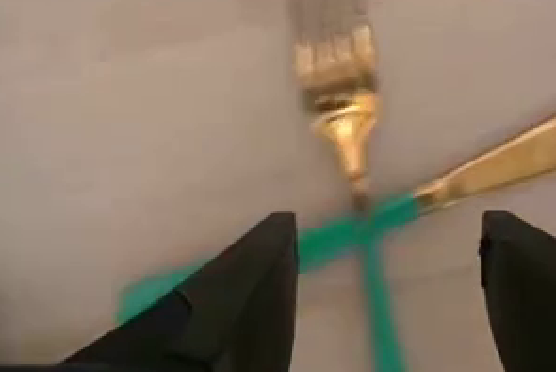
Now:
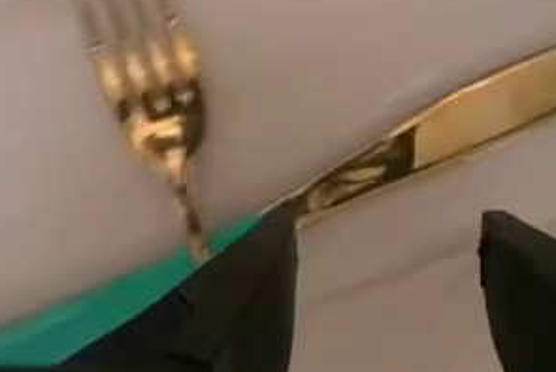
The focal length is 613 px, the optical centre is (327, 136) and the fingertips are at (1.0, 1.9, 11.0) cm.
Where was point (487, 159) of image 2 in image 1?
out of view
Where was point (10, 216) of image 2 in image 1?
[214, 175]
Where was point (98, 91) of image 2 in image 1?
[294, 83]
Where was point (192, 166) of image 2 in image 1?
[360, 147]
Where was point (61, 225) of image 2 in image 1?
[252, 186]
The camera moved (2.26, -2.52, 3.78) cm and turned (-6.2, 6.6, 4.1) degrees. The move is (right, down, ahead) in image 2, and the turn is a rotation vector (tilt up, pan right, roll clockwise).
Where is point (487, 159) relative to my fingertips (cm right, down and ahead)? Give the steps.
Match in image 1: out of view, so can't triangulate
Depth ~ 17.4 cm
Right of the camera = (x - centre x) * depth / focal length = (487 - 327) * 17.4 / 613 = 4.5 cm
Down from the camera = (y - centre y) * depth / focal length = (159 - 136) * 17.4 / 613 = 0.7 cm
Offset = (right, down, depth) - fingertips = (4.5, 0.7, 17.4) - (1.0, 1.9, 11.0) = (3.5, -1.2, 6.4) cm
Between the fingers? no
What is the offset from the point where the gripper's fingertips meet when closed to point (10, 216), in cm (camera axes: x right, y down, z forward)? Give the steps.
Match in image 1: (214, 175)
Lens distortion: small
With the camera's turn undone = (214, 175) rotated by (6.2, -6.6, -4.1) degrees = (140, 120)
Parallax in x = 140 - 10 = 130 px
Pixels from centre = 140 - 327 = -187 px
Depth = (focal length * move right - pixels from centre * move ahead) / parallax = (613 * 2.26 - (-187) * 3.78) / 130 = (1385.38 - (-706.86)) / 130 = 2092.24 / 130 = 16.1 cm
Right of the camera = (x - centre x) * depth / focal length = (10 - 327) * 16.1 / 613 = -8.3 cm
Down from the camera = (y - centre y) * depth / focal length = (216 - 136) * 16.1 / 613 = 2.1 cm
Offset = (right, down, depth) - fingertips = (-8.3, 2.1, 16.1) - (1.0, 1.9, 11.0) = (-9.3, 0.2, 5.1) cm
Between the fingers? no
